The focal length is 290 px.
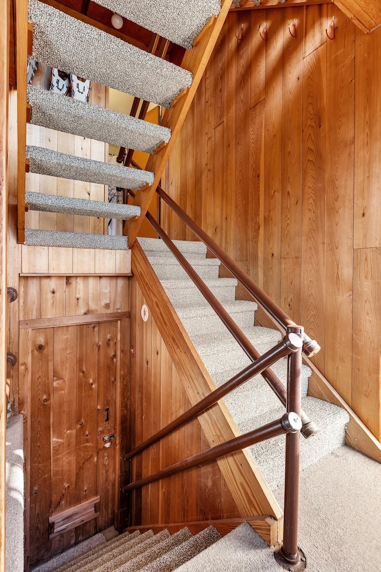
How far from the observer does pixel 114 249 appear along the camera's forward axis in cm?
248

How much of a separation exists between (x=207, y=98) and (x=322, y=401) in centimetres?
343

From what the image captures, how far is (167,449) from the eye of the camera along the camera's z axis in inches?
77.2

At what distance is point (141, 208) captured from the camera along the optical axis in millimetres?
2168

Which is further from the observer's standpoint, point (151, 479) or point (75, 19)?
point (151, 479)

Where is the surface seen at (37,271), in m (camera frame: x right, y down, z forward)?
(-1.13, -0.11, 2.18)

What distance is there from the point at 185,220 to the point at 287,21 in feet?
6.38

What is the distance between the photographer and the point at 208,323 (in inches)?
90.1

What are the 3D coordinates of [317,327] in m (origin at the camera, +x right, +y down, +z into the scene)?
(0.93, 0.30, 2.15)

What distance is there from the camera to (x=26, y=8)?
104 centimetres

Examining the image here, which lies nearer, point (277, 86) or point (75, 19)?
point (75, 19)

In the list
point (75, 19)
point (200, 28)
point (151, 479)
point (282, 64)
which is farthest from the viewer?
point (282, 64)

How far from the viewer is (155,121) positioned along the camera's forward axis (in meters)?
5.21

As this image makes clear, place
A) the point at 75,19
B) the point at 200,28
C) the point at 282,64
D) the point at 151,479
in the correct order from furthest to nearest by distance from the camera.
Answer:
1. the point at 282,64
2. the point at 151,479
3. the point at 200,28
4. the point at 75,19

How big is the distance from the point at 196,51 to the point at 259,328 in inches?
76.2

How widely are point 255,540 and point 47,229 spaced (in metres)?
2.55

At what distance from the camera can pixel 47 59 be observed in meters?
1.29

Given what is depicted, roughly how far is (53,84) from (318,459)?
3415 millimetres

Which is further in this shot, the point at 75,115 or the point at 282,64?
the point at 282,64

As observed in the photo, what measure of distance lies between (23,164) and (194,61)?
1018 mm

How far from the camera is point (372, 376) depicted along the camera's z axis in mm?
1822

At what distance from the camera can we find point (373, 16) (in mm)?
1716

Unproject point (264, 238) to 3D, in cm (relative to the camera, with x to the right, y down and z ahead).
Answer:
(66, -42, 264)
